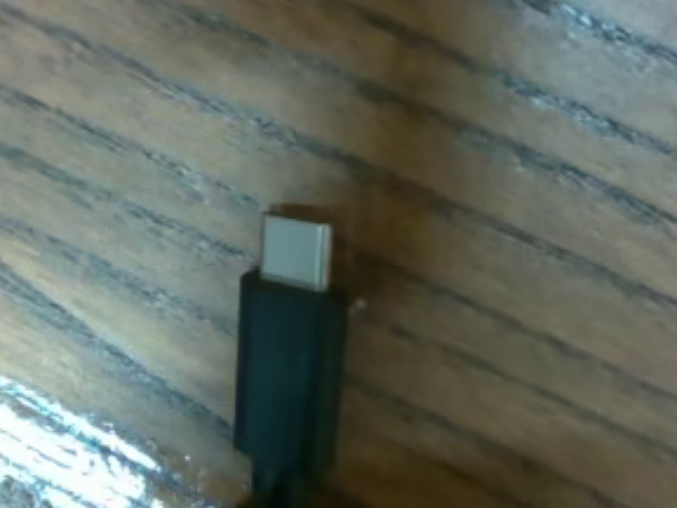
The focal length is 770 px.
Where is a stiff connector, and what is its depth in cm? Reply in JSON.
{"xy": [295, 290], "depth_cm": 8.3}
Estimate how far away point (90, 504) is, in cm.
9.8
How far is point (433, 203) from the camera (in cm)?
8.2
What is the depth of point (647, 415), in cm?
8.7
